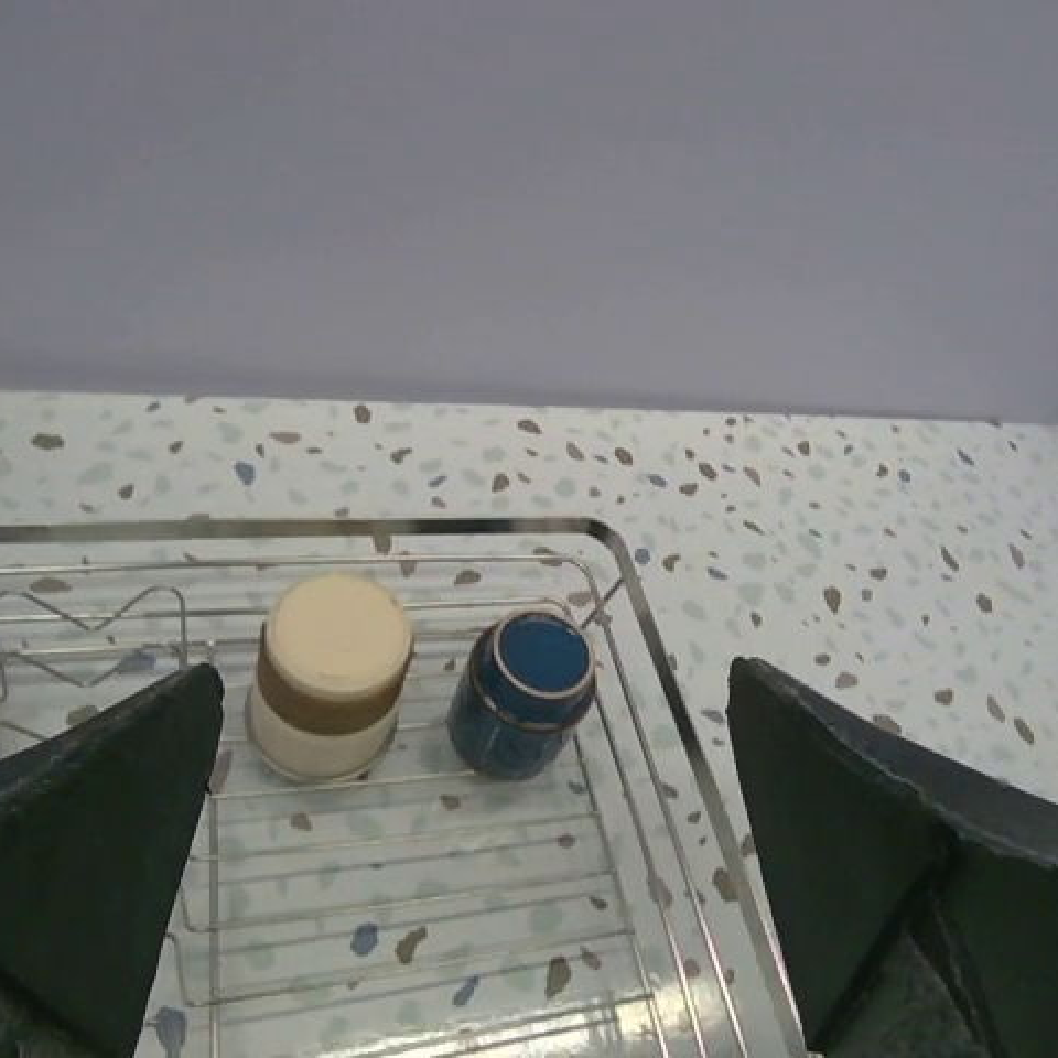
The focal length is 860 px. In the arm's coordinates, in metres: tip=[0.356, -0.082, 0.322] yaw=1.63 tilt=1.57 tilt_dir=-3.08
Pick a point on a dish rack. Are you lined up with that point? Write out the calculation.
Dish rack: pixel (428, 909)
Spot straight below the gripper: (334, 1048)
Gap right in the image ≈ 0.038 m
Gap up in the image ≈ 0.063 m
Image right, in the arm's axes = (cos(yaw), sin(yaw)) = (cos(1.63), sin(1.63)) = (-0.059, 0.998)
Image up, in the arm's axes = (-sin(yaw), cos(yaw)) = (-0.998, -0.059)
Move = gap right × image right + gap up × image up = 0.038 × (-0.059, 0.998) + 0.063 × (-0.998, -0.059) = (-0.065, 0.034) m
Target = tip + move = (0.356, -0.082) + (-0.065, 0.034) = (0.291, -0.048) m
Length of the move = √((-0.065)² + 0.034²) = 0.073 m
Lined up (within 0.02 m)? 0.073 ≥ 0.02, so no
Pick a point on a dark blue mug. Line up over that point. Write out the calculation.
Dark blue mug: pixel (525, 688)
Spot straight below the gripper: (334, 1048)
Gap right in the image ≈ 0.060 m
Gap up in the image ≈ 0.129 m
Image right, in the arm's axes = (cos(yaw), sin(yaw)) = (cos(1.63), sin(1.63)) = (-0.059, 0.998)
Image up, in the arm's axes = (-sin(yaw), cos(yaw)) = (-0.998, -0.059)
Move = gap right × image right + gap up × image up = 0.060 × (-0.059, 0.998) + 0.129 × (-0.998, -0.059) = (-0.132, 0.052) m
Target = tip + move = (0.356, -0.082) + (-0.132, 0.052) = (0.224, -0.030) m
Length of the move = √((-0.132)² + 0.052²) = 0.142 m
Lined up before moving (within 0.02 m)? 0.142 ≥ 0.02, so no
